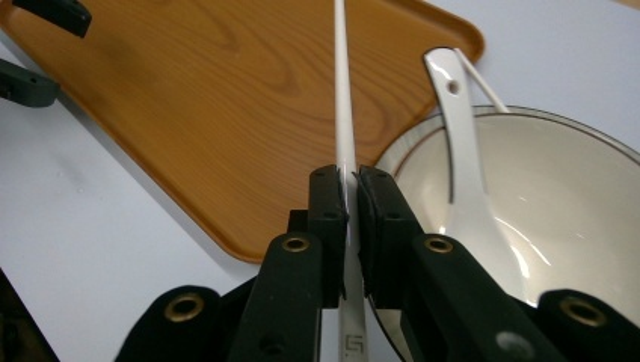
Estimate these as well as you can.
Tell me the distance from the viewpoint to the spot at pixel (x=181, y=175).
Options: 21.9 cm | 11.8 cm
Answer: 21.9 cm
Distance of the spot at pixel (x=113, y=15) from the lens?
Options: 64.0 cm | 30.4 cm
Answer: 30.4 cm
Which sits further from the lens, the spot at pixel (x=406, y=300) or the spot at pixel (x=600, y=154)?
Options: the spot at pixel (x=406, y=300) | the spot at pixel (x=600, y=154)
Answer: the spot at pixel (x=600, y=154)
What is the distance between the camera and the spot at pixel (x=441, y=76)?
Options: 14.2 cm | 6.8 cm | 3.3 cm
Answer: 14.2 cm
